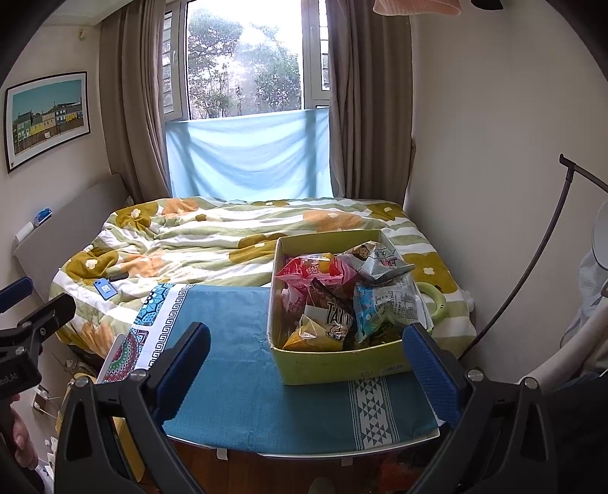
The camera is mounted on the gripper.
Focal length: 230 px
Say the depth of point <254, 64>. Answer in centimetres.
111.6 cm.
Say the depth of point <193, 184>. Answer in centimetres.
154.1 cm.
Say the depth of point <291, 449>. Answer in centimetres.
25.6 cm.
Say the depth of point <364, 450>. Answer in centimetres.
24.5 cm.
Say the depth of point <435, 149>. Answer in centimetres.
101.7 cm.
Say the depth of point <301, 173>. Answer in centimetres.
157.1 cm.
